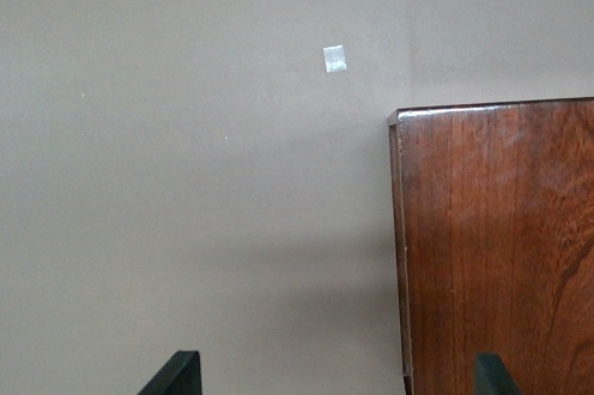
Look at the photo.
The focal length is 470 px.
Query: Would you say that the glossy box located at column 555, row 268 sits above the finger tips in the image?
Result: Yep.
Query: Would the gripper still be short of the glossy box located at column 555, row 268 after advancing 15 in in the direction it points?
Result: nope
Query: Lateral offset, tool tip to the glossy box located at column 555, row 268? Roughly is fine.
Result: Roughly 17 cm right for the glossy box located at column 555, row 268.
